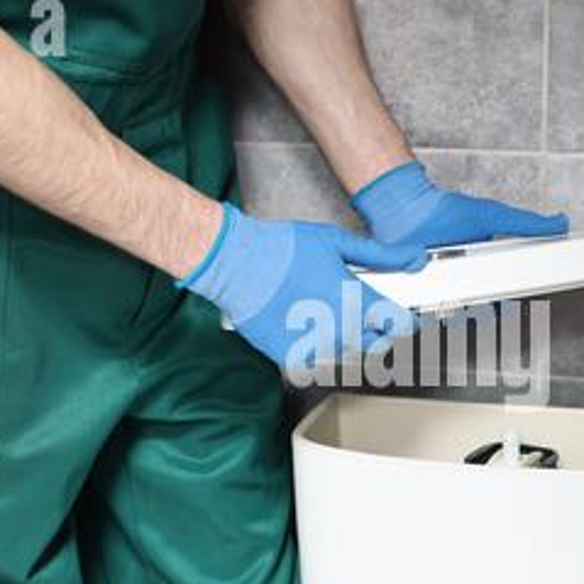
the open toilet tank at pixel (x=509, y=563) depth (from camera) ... 161 cm
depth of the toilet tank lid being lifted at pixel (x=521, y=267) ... 154 cm
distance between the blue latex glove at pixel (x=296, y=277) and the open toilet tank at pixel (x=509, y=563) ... 29 cm
